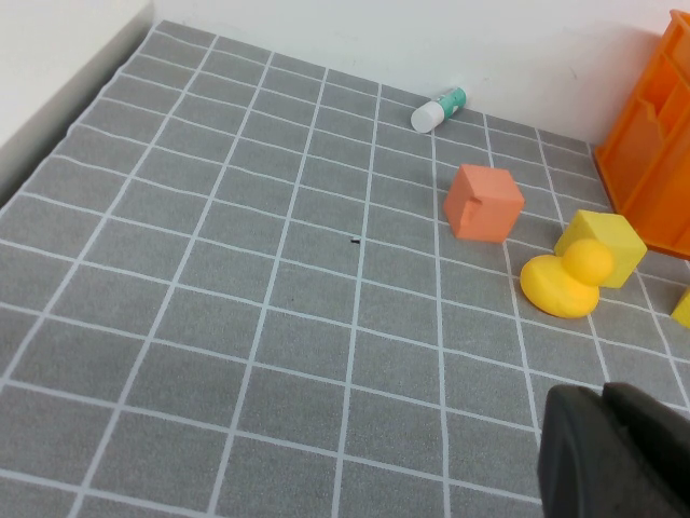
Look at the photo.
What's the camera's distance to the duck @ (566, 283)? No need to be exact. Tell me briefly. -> The duck @ (566, 283) lies at roughly 40 cm from the camera.
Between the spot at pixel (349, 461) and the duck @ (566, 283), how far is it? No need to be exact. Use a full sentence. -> From the duck @ (566, 283) to the spot at pixel (349, 461) it is 19 cm.
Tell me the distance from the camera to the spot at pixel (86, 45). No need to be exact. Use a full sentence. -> Relative to the camera, the spot at pixel (86, 45) sits at a depth of 51 cm.
